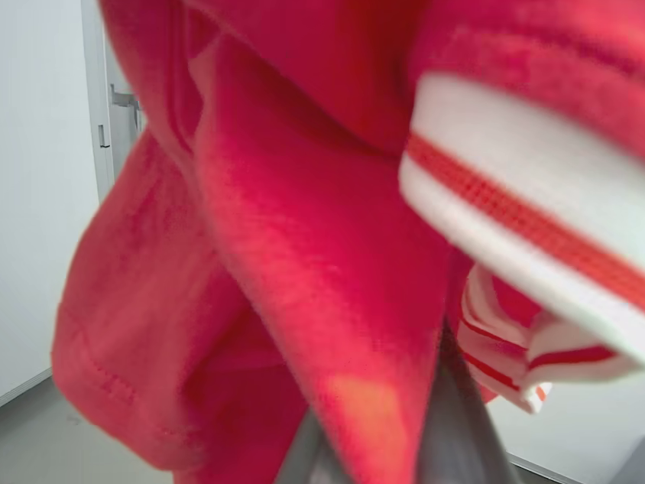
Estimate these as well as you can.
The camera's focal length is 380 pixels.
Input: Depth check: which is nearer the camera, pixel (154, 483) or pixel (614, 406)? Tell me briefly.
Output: Between pixel (154, 483) and pixel (614, 406), the lens is nearest to pixel (614, 406).
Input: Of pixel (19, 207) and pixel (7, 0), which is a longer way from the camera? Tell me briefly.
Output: Of pixel (19, 207) and pixel (7, 0), the camera is farther from pixel (19, 207).
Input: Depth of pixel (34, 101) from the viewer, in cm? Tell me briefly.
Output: The estimated depth of pixel (34, 101) from the camera is 52 cm.
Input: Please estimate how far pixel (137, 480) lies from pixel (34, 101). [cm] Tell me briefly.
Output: Pixel (137, 480) and pixel (34, 101) sit about 56 cm from each other.
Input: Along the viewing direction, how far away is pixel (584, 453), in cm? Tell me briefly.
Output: Pixel (584, 453) is at a depth of 55 cm.
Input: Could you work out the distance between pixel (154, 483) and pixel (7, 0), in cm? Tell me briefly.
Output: Measured in 3D, the distance from pixel (154, 483) to pixel (7, 0) is 67 cm.
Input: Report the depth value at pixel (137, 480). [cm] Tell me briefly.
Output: The distance between the lens and pixel (137, 480) is 62 cm.
